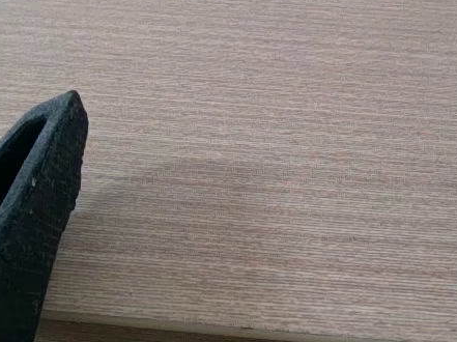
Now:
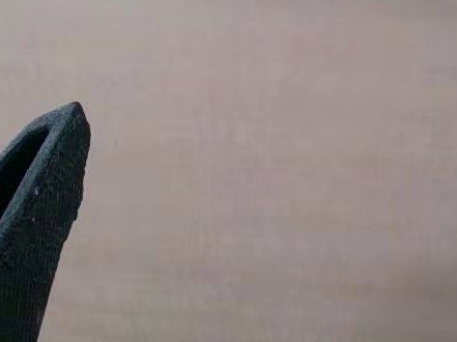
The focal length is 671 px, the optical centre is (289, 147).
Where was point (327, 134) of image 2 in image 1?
[332, 44]
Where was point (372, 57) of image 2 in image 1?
out of view
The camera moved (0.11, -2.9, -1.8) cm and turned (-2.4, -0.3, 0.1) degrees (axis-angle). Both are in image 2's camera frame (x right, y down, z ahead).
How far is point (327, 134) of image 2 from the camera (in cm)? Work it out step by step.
In image 1: (332, 44)
Lens distortion: small
Without the rotation = (332, 44) rotated by (2.4, 0.3, -0.1) degrees = (336, 15)
Parallax in y = 15 - 134 = -119 px
Pixels from centre = 15 - 147 = -132 px
Depth = (focal length * move down - pixels from centre * move ahead) / parallax = (671 * (-2.9) - (-132) * (-1.8)) / (-119) = (-1945.9 - 237.6) / (-119) = -2183.5 / (-119) = 18.3 cm
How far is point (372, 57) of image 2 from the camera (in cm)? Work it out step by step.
In image 1: out of view, so can't triangulate
Depth ≈ 21.6 cm
